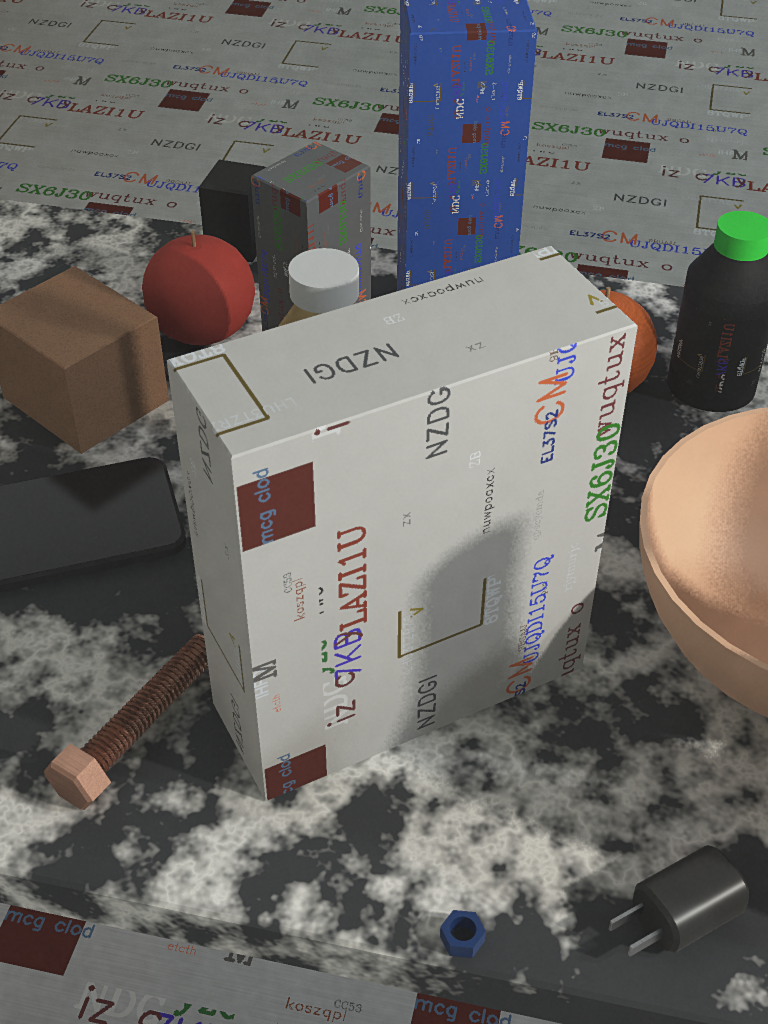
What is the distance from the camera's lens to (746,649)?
0.67 meters

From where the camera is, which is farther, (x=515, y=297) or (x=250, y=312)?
(x=250, y=312)

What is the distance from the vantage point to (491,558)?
1.870 feet

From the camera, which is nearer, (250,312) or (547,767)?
(547,767)

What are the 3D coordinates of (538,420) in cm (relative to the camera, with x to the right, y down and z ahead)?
(6.0, -3.5, 52.7)

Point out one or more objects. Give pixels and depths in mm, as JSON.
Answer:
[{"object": "charger", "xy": [686, 900], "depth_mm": 544}, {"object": "box", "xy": [462, 134], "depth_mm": 742}]

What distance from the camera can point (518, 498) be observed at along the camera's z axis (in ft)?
1.81

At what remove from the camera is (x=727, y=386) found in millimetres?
788

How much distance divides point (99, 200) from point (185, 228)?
123.3 centimetres

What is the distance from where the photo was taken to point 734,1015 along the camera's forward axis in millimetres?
536

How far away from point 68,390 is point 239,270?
13.8 centimetres

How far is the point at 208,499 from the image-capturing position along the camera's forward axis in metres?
0.52

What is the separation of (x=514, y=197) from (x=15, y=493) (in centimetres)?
32.2

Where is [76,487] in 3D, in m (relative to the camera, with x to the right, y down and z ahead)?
(-0.167, -0.013, 0.741)

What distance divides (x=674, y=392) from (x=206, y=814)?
15.19 inches

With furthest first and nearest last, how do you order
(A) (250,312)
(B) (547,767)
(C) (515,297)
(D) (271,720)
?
(A) (250,312) → (B) (547,767) → (D) (271,720) → (C) (515,297)

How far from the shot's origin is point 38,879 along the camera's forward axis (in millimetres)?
580

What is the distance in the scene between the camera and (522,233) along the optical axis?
2039 millimetres
